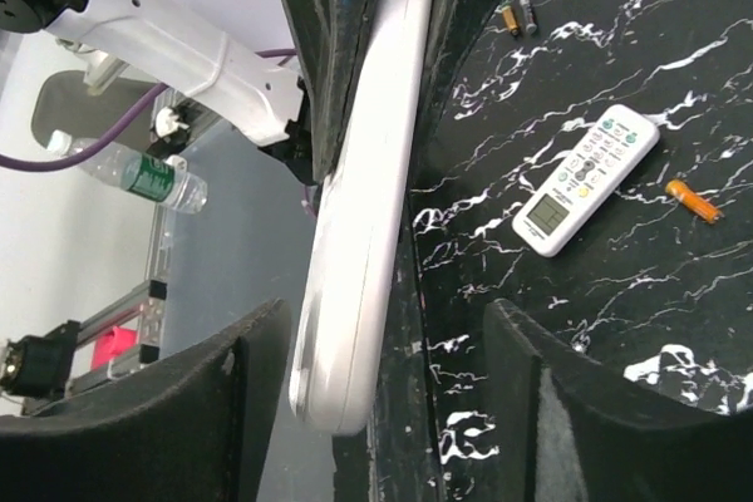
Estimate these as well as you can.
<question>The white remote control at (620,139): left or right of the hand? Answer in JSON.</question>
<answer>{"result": "right"}</answer>
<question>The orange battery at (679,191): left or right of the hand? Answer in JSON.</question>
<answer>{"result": "right"}</answer>
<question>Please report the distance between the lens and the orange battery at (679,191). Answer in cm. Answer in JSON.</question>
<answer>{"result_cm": 39.2}</answer>
